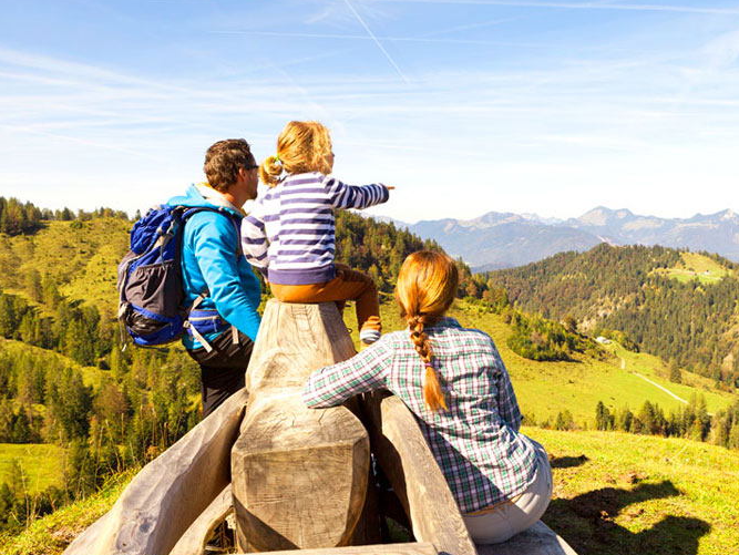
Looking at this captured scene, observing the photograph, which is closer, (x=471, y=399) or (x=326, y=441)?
(x=326, y=441)

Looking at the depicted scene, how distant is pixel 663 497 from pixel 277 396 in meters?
5.55

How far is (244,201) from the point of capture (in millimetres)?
3943

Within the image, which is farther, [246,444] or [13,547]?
[13,547]

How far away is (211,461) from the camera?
98.2 inches

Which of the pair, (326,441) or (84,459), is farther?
(84,459)

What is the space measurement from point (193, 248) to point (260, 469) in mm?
2038

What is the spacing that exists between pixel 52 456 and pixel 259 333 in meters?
67.1

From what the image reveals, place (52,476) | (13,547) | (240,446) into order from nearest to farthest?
(240,446), (13,547), (52,476)

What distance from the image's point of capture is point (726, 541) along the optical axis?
17.4 feet

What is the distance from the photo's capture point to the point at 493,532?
3.05 m

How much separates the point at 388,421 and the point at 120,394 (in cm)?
7754

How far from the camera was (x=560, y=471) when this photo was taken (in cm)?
720

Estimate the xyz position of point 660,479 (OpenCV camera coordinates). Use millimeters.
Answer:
(3752, 2599, 6917)

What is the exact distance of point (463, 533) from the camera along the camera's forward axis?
1.82m

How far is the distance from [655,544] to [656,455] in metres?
4.52

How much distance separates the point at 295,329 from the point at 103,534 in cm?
166

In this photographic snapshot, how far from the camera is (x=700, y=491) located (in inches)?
259

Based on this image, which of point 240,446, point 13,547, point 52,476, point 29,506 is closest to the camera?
point 240,446

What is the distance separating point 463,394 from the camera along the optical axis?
292 cm

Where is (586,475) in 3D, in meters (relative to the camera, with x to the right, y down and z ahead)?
(2.84, 2.60, 7.01)

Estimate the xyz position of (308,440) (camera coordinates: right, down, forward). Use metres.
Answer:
(-0.26, 0.70, 2.28)

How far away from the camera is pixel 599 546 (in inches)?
200
